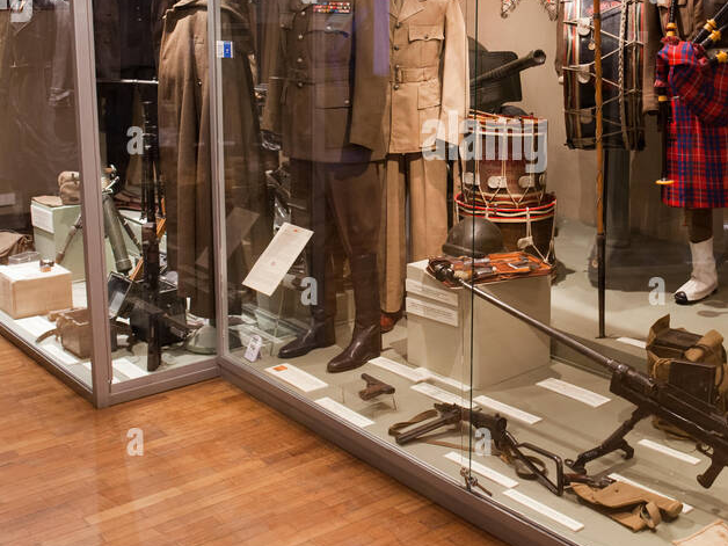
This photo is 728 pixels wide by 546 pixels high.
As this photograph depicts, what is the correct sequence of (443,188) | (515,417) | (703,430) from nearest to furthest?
(703,430)
(515,417)
(443,188)

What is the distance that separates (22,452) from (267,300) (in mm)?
1038

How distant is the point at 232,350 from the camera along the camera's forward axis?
4224 mm

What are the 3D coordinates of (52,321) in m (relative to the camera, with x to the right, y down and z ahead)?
(-1.35, 0.20, 4.59)

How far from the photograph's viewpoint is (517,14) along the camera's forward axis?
11.3 ft

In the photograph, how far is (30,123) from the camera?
4.36 metres

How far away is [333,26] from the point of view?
12.1 ft

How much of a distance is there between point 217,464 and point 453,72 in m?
1.63

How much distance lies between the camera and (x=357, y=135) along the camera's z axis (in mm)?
3753

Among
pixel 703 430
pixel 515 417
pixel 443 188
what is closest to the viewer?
pixel 703 430

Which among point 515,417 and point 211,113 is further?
point 211,113

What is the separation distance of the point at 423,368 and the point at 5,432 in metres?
1.52

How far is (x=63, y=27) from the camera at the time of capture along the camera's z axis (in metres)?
3.82

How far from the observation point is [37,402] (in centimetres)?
405

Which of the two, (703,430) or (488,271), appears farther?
(488,271)

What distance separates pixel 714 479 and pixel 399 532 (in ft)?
3.03

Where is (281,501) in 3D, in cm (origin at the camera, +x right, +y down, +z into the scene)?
(-25, 71, 320)

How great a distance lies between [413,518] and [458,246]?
0.98 m

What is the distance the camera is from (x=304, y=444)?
3.61 metres

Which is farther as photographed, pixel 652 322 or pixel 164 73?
pixel 164 73

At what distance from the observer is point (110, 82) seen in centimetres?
385

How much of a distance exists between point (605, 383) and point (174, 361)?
180cm

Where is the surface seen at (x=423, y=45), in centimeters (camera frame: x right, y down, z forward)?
(22, -85, 367)
